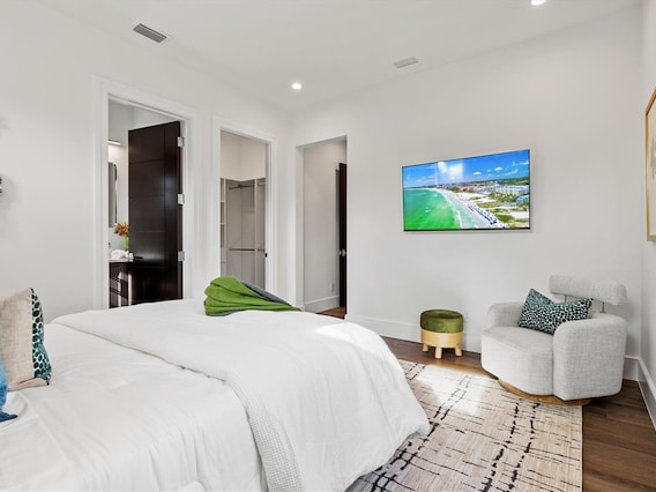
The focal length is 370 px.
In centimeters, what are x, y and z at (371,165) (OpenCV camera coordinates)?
(51, -94, 429)

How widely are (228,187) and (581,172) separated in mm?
4751

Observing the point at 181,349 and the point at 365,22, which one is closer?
the point at 181,349

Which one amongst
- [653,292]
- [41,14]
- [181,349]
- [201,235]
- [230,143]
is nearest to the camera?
[181,349]

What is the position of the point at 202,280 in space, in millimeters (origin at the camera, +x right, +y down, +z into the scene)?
(-1307, 356, 3853)

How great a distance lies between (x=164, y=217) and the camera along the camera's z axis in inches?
153

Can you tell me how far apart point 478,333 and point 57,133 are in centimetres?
398

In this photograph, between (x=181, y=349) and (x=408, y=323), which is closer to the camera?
(x=181, y=349)

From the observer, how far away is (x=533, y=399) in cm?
247

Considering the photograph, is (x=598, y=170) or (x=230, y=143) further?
(x=230, y=143)

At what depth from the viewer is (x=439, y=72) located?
3767mm

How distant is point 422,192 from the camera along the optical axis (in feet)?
12.6

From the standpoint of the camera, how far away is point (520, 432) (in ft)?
6.80

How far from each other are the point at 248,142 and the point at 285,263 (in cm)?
231

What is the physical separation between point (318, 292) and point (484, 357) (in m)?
3.05

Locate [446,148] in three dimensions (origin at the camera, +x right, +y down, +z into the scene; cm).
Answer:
(121, -100, 373)

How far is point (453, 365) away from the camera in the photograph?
125 inches

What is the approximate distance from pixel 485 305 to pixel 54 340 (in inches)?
130

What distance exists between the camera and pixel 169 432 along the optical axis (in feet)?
3.22

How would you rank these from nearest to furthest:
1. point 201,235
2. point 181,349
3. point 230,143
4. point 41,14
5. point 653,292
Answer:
point 181,349
point 653,292
point 41,14
point 201,235
point 230,143

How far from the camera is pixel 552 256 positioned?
3.16 meters

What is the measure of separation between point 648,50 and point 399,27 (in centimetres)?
177

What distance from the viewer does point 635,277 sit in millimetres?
2817
